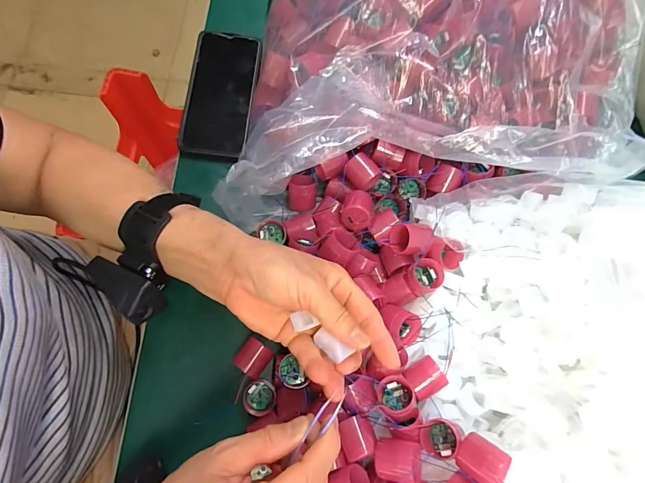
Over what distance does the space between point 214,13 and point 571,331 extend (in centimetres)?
54.5

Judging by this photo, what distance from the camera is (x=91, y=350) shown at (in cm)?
38.1

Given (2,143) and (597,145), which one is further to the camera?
(597,145)

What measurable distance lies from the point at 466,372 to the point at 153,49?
1462 millimetres

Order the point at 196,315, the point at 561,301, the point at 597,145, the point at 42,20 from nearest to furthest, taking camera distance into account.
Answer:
the point at 597,145, the point at 561,301, the point at 196,315, the point at 42,20

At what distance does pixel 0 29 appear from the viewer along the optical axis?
1247mm

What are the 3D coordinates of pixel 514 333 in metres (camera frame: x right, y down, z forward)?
(0.174, 0.085, 0.346)

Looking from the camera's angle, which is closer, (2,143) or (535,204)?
(2,143)

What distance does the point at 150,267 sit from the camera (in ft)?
0.948

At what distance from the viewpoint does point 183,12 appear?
1.330 m

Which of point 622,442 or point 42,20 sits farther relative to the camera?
point 42,20

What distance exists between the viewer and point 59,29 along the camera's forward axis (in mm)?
1285

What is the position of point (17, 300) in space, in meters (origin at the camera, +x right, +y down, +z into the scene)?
(-0.203, 0.039, 0.237)

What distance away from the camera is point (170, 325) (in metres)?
0.370

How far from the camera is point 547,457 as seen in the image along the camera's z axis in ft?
0.999

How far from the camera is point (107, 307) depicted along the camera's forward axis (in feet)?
1.411

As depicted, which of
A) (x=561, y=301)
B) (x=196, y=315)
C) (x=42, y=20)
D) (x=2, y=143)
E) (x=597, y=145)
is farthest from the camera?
(x=42, y=20)

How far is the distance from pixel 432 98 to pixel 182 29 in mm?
1307

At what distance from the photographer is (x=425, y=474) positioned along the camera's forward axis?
0.990ft

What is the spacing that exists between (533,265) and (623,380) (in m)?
0.111

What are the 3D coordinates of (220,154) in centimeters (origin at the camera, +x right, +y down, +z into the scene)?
(-11.5, -9.7, 40.9)

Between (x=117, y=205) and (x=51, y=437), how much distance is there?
21.0 centimetres

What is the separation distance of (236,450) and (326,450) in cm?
5.6
